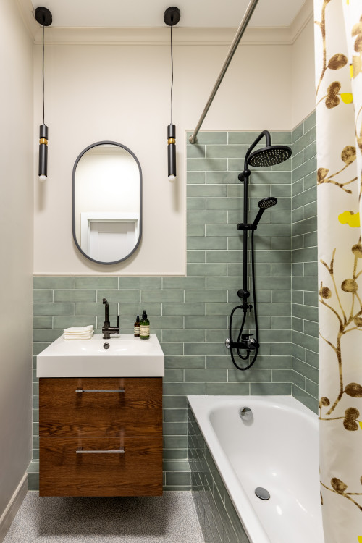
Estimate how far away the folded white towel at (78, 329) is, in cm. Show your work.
Endpoints: (63, 330), (93, 328)
True size ≈ 17.9 cm
Size in pixels = sqrt((93 - 63)^2 + (330 - 328)^2) = 30 px
Focal length ≈ 320 px
Distance from the camera = focal length * true size / size in pixels = 320 * 17.9 / 30 = 190.9 cm
